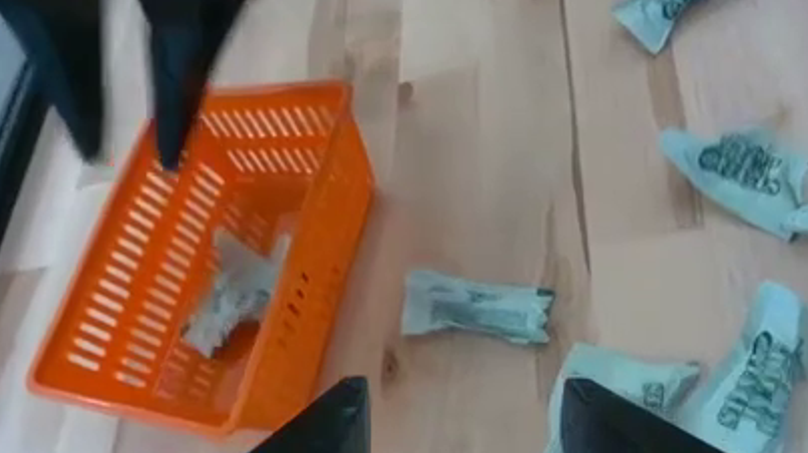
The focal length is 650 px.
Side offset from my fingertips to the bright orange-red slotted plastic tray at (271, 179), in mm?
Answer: left 81
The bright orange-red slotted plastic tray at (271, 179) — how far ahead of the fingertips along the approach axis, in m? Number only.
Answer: 0.237
